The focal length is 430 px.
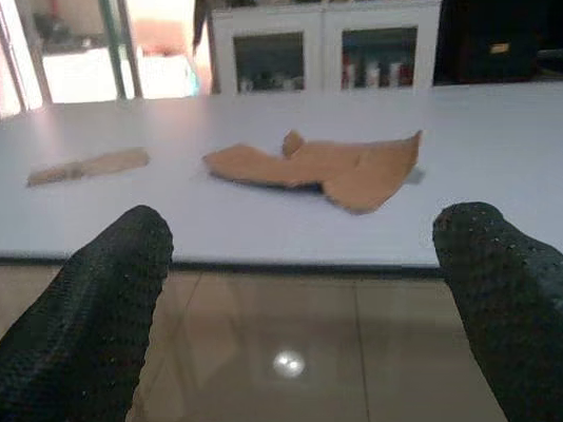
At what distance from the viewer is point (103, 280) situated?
6.9cm

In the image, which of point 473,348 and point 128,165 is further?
point 128,165

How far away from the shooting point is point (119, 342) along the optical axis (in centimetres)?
7.2

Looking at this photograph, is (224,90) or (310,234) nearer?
(310,234)

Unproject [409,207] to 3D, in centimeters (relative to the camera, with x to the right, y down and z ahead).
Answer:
(11.6, -0.3, 39.2)

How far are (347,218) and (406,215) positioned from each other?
0.169 feet

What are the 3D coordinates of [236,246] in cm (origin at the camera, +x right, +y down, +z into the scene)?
(-3.7, 2.9, 35.6)

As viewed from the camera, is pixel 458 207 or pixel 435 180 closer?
pixel 458 207

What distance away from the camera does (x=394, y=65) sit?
1.30m

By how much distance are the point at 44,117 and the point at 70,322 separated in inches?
36.77

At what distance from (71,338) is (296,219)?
1.080 feet

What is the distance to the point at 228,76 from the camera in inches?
52.04

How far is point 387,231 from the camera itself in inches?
14.09

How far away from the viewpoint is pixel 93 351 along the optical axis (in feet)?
0.21

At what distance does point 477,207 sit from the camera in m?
0.09

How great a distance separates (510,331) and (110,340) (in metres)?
0.07

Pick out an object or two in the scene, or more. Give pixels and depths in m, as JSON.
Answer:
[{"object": "large cardboard", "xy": [323, 165], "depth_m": 0.481}]

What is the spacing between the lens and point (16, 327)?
61 millimetres
